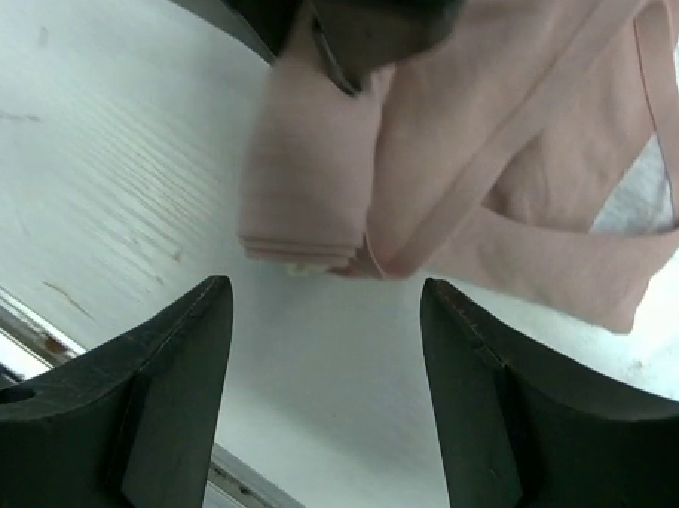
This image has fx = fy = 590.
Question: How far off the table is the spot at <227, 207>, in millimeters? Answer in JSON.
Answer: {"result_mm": 0}

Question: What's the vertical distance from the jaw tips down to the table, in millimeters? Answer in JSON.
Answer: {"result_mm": 31}

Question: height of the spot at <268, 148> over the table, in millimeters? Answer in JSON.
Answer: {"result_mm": 30}

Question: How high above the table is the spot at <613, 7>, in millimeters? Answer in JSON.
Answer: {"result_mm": 20}

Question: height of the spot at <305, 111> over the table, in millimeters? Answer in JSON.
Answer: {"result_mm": 31}

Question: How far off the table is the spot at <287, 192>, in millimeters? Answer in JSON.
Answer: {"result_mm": 31}

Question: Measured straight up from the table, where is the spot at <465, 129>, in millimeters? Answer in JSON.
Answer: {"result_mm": 16}

